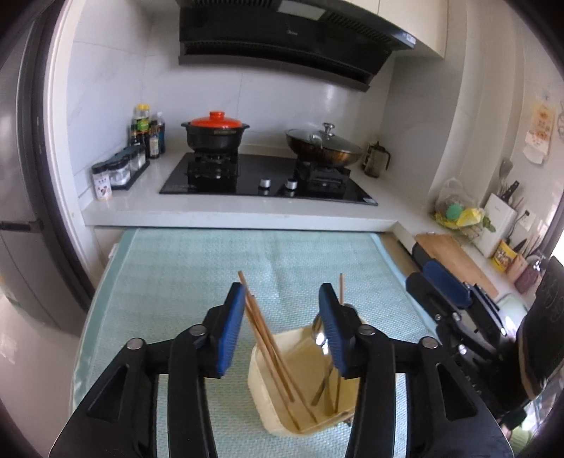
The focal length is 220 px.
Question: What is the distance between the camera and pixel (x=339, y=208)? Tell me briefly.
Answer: Around 0.676 metres.

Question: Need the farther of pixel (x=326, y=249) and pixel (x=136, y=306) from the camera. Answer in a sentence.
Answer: The more distant is pixel (x=326, y=249).

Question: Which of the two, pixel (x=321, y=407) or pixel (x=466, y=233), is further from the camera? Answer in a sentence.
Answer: Pixel (x=466, y=233) is farther.

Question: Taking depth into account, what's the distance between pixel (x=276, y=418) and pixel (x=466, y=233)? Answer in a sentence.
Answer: It comes to 0.954 metres.

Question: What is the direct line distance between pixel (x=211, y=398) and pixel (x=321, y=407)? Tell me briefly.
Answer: About 0.169 metres.

